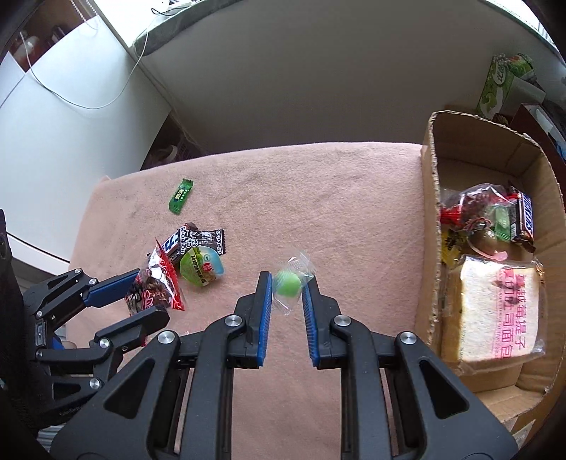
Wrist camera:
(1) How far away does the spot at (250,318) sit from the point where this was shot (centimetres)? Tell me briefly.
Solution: Its depth is about 8.0 cm.
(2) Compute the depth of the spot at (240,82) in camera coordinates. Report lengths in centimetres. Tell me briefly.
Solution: The depth is 56.3 cm.
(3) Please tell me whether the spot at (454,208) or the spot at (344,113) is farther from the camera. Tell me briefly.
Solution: Farther: the spot at (344,113)
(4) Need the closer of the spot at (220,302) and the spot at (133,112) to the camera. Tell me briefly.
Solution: The spot at (220,302) is closest.
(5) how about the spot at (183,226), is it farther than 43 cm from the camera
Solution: Nope
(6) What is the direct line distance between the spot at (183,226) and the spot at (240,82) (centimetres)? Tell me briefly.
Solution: It comes to 55.4 cm.
